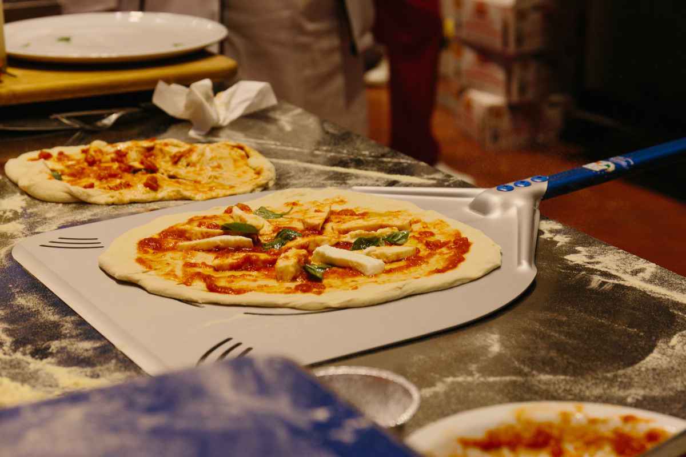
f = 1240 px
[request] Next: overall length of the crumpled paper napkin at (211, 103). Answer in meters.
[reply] 0.135
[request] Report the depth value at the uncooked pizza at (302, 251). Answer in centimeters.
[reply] 97.5
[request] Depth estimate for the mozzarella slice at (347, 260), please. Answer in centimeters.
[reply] 96.5
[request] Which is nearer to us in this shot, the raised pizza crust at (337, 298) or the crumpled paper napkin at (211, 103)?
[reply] raised pizza crust
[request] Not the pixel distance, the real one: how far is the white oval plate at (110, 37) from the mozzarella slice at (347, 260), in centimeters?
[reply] 73.4
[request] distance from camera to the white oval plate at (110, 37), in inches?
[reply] 62.2
